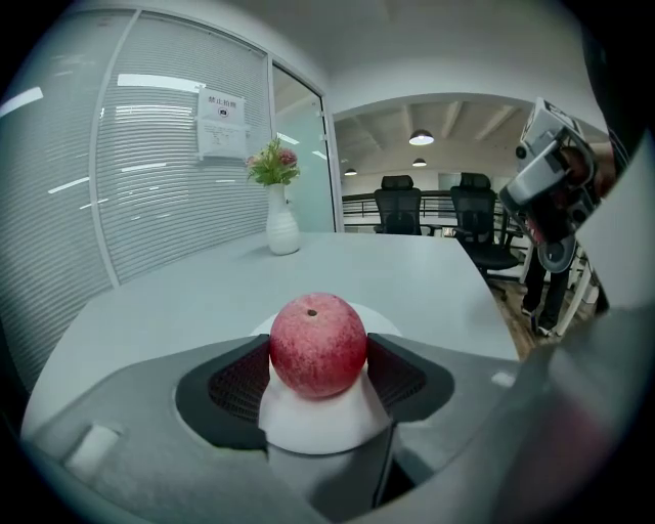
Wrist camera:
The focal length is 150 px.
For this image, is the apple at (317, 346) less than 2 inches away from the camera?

No

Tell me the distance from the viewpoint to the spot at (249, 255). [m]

0.489

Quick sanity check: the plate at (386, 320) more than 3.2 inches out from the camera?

Yes

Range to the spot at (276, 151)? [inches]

13.2

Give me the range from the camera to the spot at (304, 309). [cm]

9.2

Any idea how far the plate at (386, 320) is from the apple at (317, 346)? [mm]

100

